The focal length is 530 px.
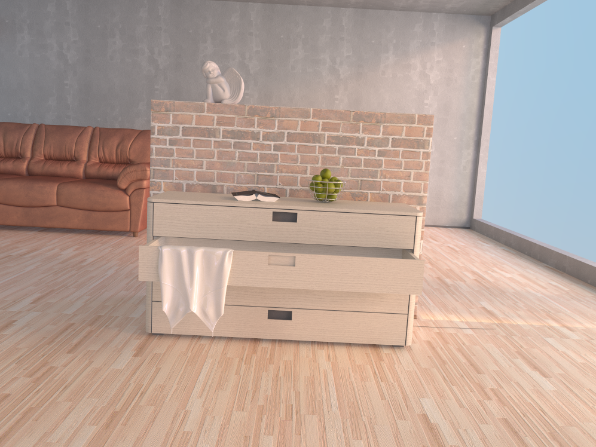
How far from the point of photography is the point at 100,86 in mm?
6177

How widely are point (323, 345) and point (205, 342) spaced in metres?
0.52

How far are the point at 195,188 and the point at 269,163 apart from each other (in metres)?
0.40

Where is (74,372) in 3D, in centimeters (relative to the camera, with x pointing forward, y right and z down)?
(194, -82, 55)

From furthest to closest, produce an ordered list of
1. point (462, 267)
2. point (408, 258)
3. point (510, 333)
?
point (462, 267) → point (510, 333) → point (408, 258)

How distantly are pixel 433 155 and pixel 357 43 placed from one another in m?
1.58

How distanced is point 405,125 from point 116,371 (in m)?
1.74

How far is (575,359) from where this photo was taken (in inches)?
92.1

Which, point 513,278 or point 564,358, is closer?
point 564,358

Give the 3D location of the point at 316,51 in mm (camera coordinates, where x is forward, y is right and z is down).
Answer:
(6128, 214, -1985)

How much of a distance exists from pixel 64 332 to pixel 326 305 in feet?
3.80

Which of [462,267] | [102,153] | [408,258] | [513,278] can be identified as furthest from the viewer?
[102,153]

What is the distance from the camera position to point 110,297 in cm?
287

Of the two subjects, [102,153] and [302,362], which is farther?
[102,153]

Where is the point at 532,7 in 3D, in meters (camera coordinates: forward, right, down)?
(5.17, 2.28, -2.10)

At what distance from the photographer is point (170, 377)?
1942mm

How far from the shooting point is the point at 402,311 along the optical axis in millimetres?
2316

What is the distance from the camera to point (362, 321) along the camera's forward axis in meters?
2.32

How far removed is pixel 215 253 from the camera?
2050 millimetres

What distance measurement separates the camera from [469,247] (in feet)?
16.8

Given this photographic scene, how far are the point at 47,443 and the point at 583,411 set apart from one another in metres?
1.74

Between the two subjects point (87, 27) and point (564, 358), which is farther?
point (87, 27)

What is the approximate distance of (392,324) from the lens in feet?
7.63
